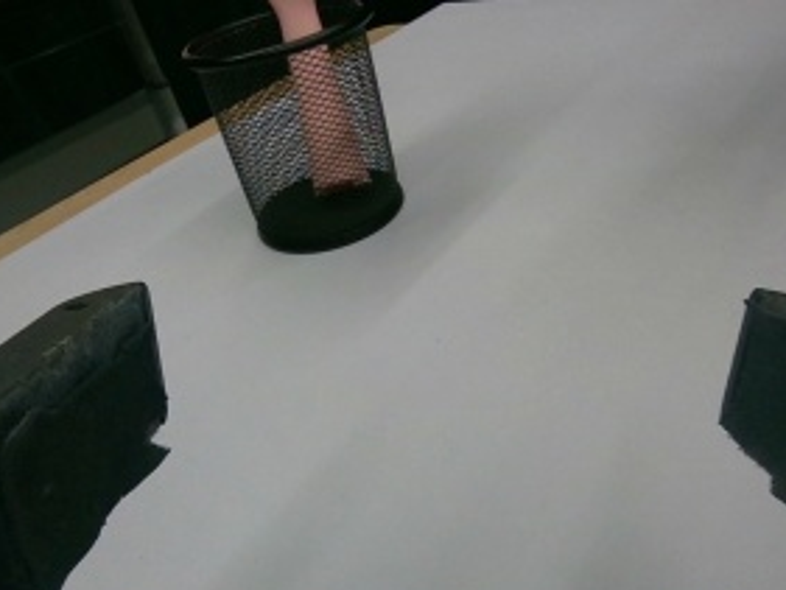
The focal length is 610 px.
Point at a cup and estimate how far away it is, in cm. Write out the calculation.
Pixel: (300, 135)
Opposite edges: (232, 158), (378, 94)
Size in pixels = sqrt((378 - 232)^2 + (158 - 94)^2) = 159 px
Real size: about 7.7 cm
Depth = focal length * real size / size in pixels = 610 * 7.7 / 159 = 29.5 cm
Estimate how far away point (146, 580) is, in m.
0.18
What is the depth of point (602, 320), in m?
0.23
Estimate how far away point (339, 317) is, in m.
0.27
